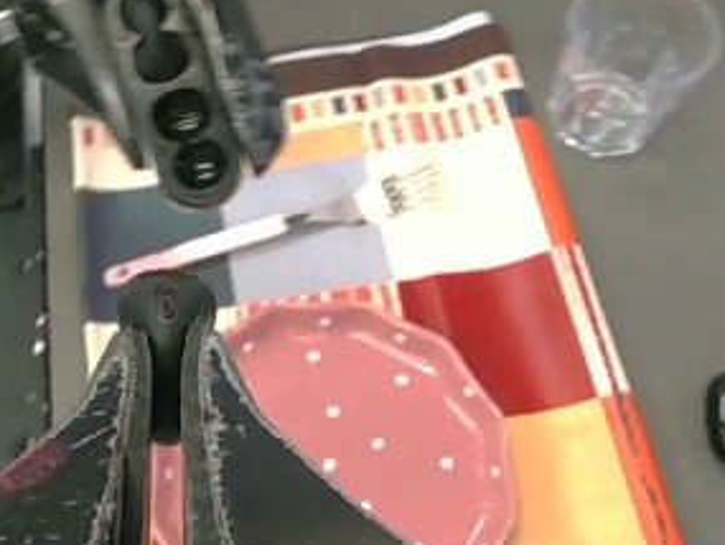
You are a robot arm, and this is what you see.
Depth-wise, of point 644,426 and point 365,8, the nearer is point 644,426.
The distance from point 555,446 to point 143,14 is 39.2 cm.
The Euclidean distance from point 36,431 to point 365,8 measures 36.6 cm.
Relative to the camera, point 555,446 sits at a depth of 57.8 cm.
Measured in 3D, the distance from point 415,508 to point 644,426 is 14.0 cm.
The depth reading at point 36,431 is 55.8 cm.
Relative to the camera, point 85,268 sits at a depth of 60.2 cm.
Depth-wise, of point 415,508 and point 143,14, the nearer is point 143,14.
